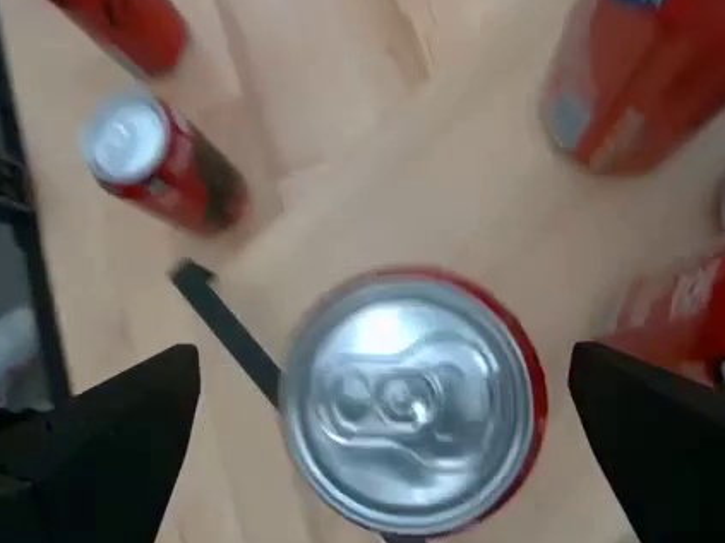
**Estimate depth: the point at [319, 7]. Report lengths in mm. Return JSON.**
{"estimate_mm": 443}

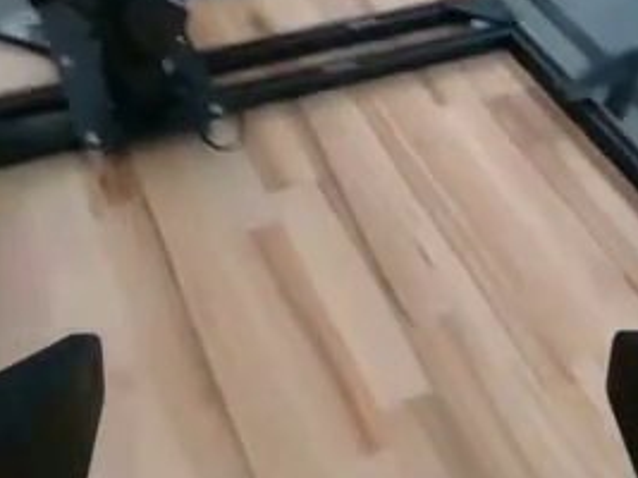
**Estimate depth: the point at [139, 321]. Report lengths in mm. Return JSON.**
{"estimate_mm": 546}

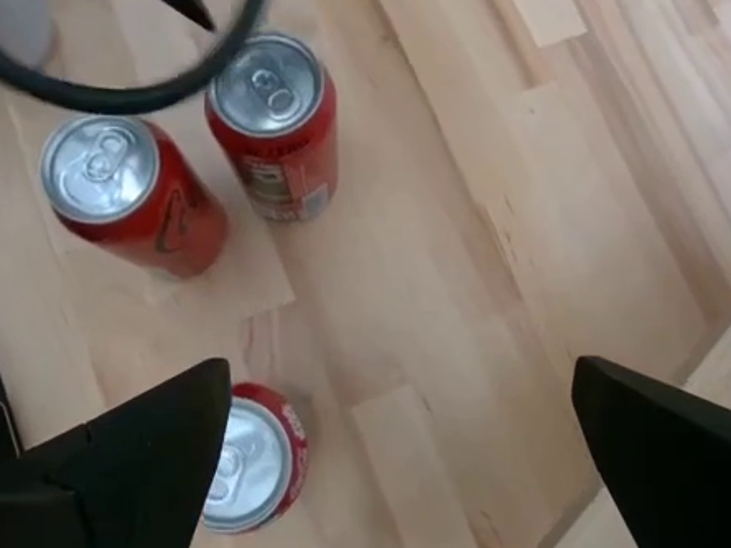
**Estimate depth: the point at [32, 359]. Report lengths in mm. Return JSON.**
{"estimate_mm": 340}

